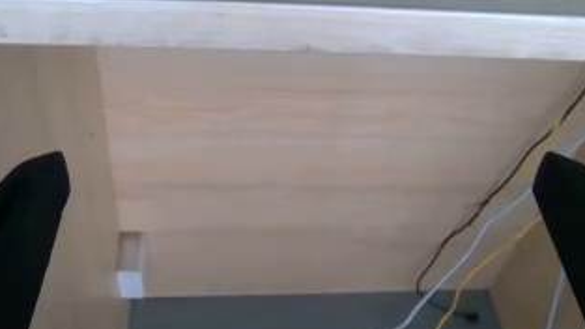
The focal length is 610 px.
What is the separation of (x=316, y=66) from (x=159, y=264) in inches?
18.52

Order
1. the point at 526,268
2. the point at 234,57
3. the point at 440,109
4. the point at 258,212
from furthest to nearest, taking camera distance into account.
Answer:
the point at 526,268 > the point at 258,212 > the point at 440,109 > the point at 234,57

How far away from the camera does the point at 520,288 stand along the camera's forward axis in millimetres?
1129

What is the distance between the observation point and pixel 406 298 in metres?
1.193

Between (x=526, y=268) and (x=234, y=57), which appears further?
(x=526, y=268)

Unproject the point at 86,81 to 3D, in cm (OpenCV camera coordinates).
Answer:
(-23.1, -9.2, 68.6)

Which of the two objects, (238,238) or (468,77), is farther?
(238,238)

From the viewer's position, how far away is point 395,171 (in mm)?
974

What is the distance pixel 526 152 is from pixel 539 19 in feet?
2.638

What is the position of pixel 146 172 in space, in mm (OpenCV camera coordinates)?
(-215, 16, 899)

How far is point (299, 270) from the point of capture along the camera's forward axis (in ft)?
3.681

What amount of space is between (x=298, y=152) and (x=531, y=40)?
68.9 centimetres

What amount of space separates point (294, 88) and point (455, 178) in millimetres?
333

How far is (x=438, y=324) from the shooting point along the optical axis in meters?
1.168

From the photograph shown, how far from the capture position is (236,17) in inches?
8.33

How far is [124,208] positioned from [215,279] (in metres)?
0.253

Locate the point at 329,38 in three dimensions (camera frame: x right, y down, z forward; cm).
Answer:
(1.3, -4.4, 22.0)

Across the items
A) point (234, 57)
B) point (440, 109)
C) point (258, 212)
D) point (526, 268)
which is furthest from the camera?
point (526, 268)

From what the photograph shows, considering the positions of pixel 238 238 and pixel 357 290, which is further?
pixel 357 290

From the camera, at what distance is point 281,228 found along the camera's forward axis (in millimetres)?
1033

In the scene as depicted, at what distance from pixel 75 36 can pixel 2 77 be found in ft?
0.718

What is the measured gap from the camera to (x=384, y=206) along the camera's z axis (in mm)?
1029

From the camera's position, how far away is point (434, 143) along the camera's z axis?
0.942 metres
